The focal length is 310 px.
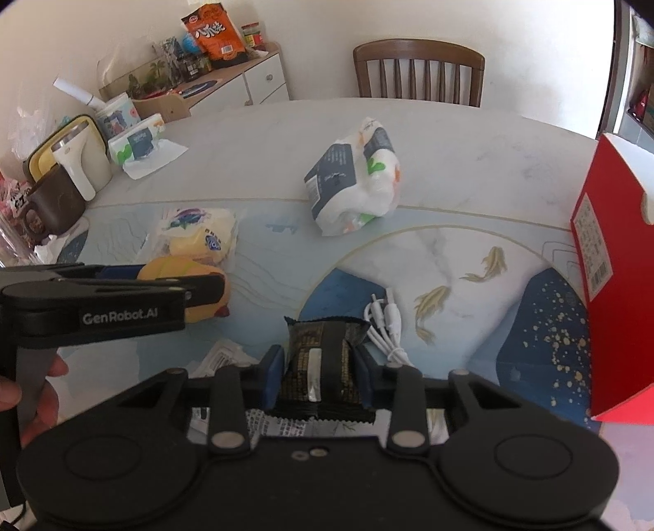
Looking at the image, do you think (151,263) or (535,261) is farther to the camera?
(535,261)

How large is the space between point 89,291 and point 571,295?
314 mm

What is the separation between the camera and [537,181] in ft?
0.955

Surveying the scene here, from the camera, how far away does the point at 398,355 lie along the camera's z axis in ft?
0.597

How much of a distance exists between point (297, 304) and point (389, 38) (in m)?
1.063

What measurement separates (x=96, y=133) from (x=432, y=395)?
666 millimetres

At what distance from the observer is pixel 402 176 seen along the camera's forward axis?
317 millimetres

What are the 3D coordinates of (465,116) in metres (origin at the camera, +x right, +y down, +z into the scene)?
(0.220, -0.239, 0.410)

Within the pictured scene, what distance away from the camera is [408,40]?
31.54 inches

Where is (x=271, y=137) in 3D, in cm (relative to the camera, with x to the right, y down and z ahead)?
(-8.2, -19.3, 42.8)

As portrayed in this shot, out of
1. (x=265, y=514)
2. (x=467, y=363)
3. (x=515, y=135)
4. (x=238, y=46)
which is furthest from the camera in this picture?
(x=238, y=46)

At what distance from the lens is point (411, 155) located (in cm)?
34.3

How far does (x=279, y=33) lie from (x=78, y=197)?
3.116ft

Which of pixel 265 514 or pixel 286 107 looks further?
pixel 286 107

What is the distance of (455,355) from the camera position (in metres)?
0.185

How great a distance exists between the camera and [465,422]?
2.37 inches

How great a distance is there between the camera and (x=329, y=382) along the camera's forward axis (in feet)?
0.403

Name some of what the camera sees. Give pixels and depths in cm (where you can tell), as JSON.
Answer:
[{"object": "black snack packet", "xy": [320, 353], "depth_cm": 13.5}, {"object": "brown mug", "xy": [55, 204]}, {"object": "white cable", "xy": [386, 324]}, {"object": "white jug", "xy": [85, 163], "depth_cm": 39.5}, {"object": "red box", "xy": [611, 262]}]
